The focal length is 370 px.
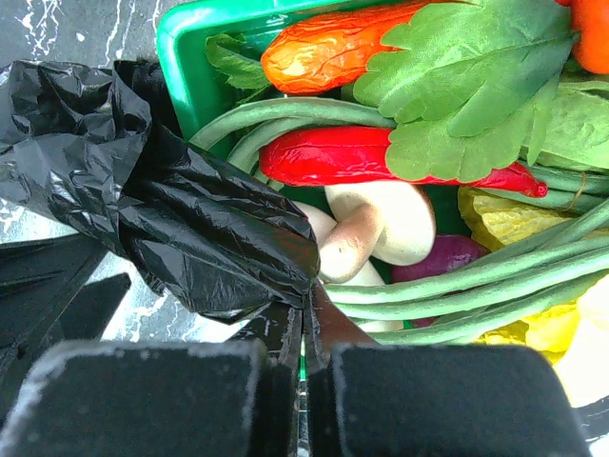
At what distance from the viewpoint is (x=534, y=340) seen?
0.675 ft

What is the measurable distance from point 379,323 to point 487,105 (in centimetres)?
12.7

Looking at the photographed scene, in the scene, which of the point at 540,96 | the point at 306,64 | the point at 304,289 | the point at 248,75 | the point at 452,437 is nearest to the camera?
the point at 452,437

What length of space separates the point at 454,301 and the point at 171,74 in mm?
185

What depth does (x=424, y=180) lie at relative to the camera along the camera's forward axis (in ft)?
0.569

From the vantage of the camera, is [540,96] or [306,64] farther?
[306,64]

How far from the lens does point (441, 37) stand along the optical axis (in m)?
0.165

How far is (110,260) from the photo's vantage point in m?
0.333

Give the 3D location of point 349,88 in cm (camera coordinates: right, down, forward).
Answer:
(2.3, -7.9, 20.3)

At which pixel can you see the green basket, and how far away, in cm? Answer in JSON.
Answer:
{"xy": [181, 48], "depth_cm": 18.3}

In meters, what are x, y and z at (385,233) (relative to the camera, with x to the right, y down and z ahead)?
(0.048, 0.001, 0.229)

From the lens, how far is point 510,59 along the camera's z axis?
16.3cm

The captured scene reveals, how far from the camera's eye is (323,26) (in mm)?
181

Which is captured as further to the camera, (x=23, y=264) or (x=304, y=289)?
(x=23, y=264)

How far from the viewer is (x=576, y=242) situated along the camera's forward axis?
184 mm

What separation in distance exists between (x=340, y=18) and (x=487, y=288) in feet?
0.503

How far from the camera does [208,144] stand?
7.72 inches

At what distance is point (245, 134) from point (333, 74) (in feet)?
0.201
